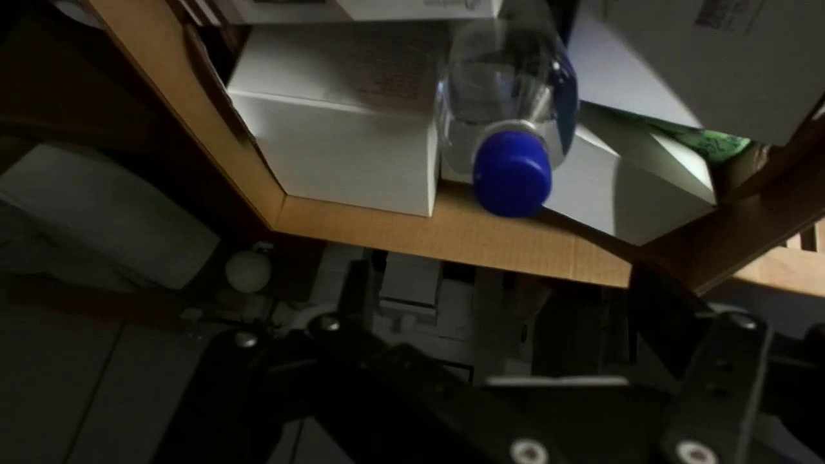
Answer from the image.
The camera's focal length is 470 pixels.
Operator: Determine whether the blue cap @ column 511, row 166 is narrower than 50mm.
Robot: Yes.
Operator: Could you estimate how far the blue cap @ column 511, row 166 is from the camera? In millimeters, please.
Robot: 175
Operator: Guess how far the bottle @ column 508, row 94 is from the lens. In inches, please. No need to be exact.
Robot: 8
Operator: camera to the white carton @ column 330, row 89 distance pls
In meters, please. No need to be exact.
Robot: 0.32
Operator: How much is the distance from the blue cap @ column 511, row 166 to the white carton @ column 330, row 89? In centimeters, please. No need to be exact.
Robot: 18
